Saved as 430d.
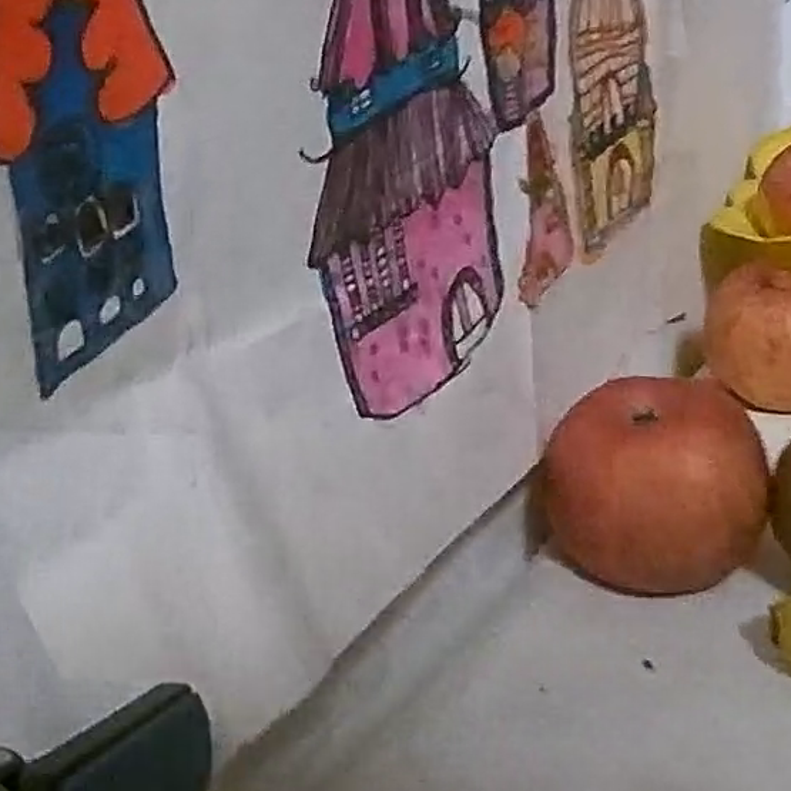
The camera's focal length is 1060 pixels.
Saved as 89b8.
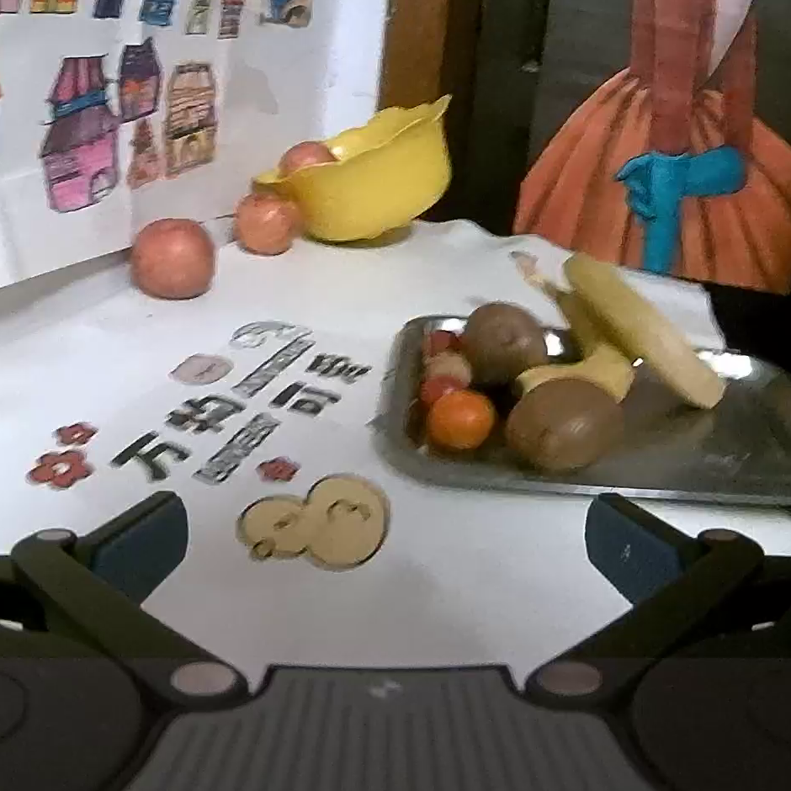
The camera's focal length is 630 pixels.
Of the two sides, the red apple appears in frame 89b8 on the left.
